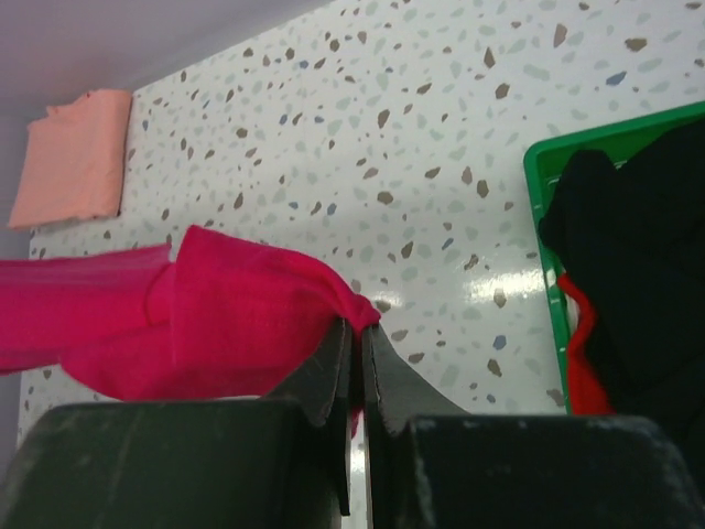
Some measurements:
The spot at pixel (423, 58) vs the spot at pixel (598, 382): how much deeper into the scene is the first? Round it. around 7 inches
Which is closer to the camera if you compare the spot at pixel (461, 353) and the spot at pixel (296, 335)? the spot at pixel (296, 335)
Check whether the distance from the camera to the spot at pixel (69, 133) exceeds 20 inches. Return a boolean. true
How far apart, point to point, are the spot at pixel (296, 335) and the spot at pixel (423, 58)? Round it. around 19 inches
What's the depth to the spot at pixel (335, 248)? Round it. around 21 inches
